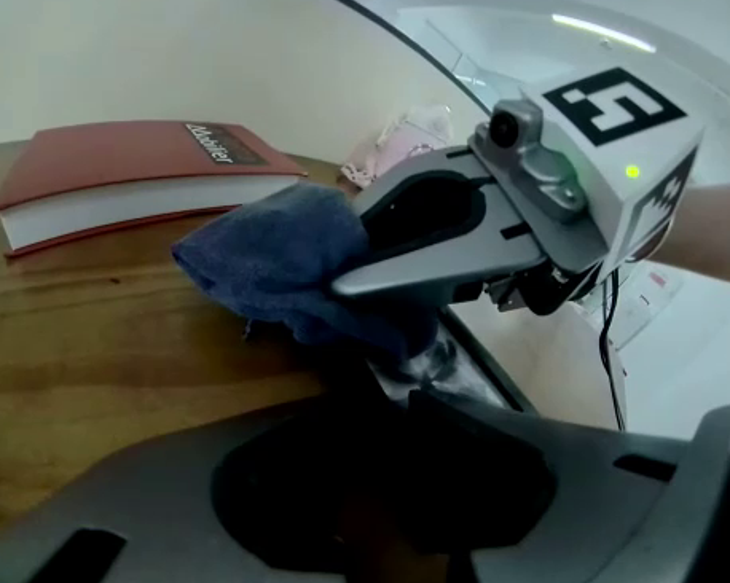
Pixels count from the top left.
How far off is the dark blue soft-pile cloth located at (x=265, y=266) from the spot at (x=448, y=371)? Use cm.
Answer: It's about 12.2 centimeters.
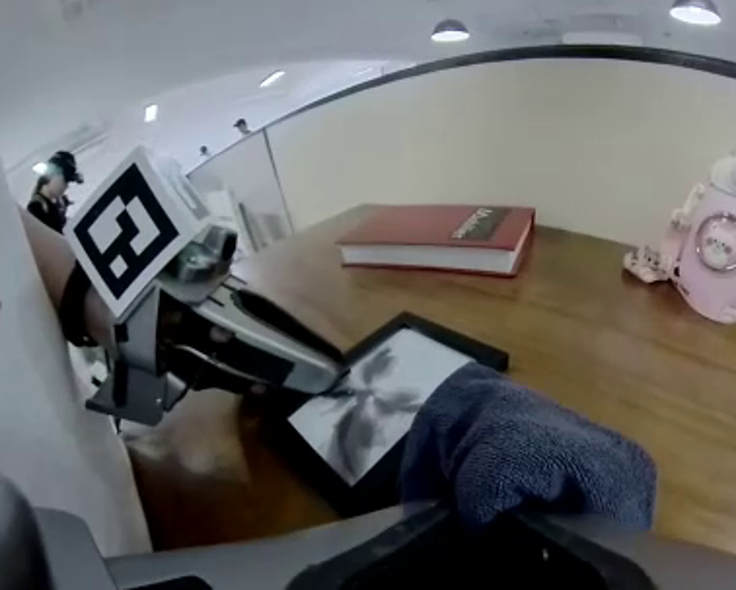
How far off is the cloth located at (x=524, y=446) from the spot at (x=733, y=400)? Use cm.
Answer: It's about 20.6 centimeters.
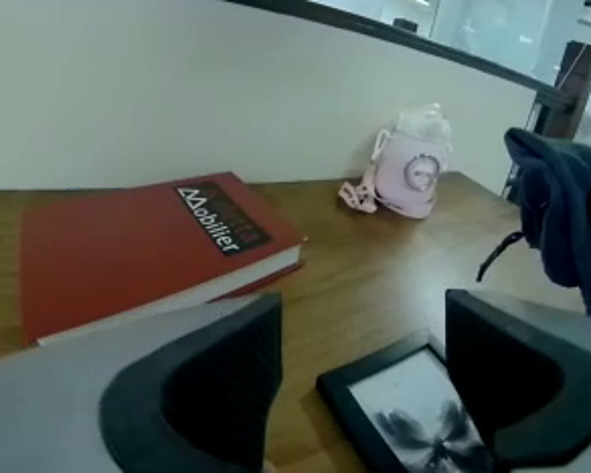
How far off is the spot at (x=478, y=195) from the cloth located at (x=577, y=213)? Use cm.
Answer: It's about 48.4 centimeters.
